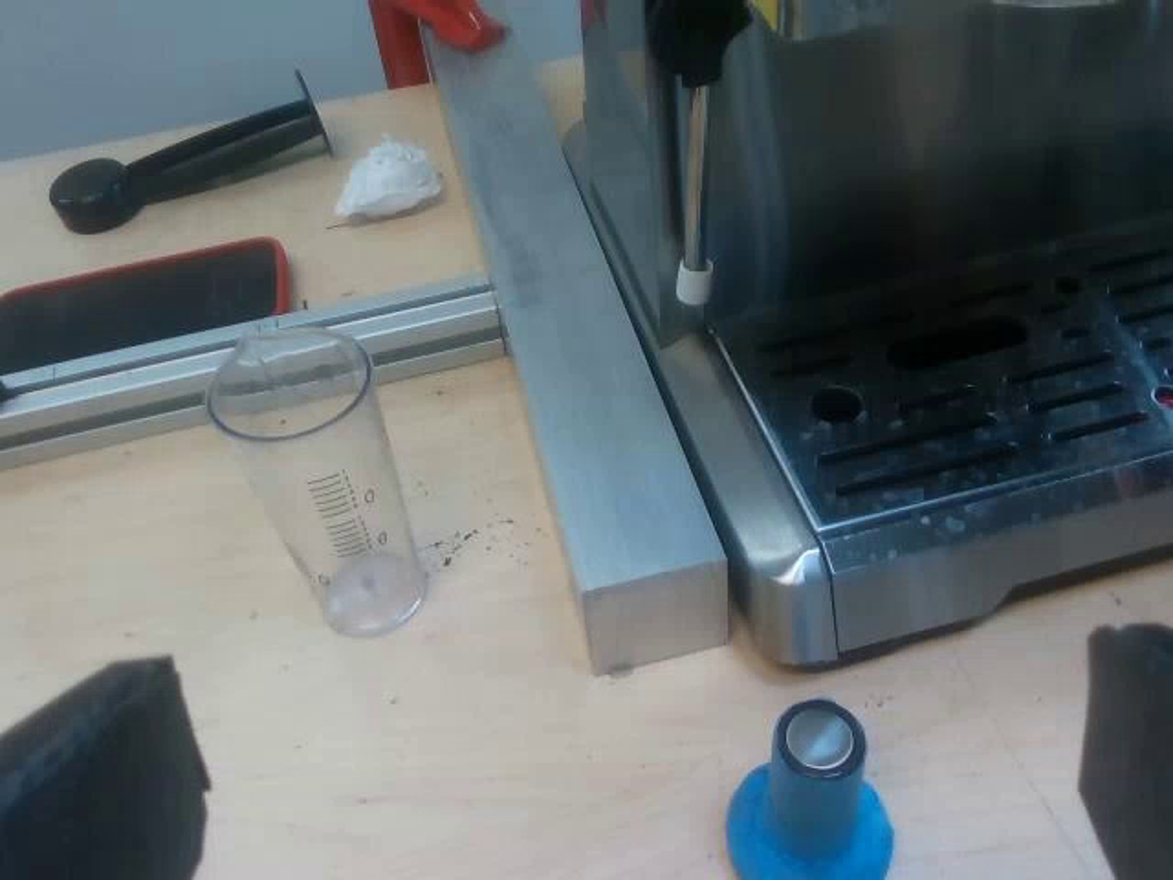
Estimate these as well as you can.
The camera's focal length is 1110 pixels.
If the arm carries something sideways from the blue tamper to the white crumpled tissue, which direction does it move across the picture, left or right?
left
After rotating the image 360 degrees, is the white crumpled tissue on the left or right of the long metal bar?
left
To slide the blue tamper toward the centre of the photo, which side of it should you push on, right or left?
right
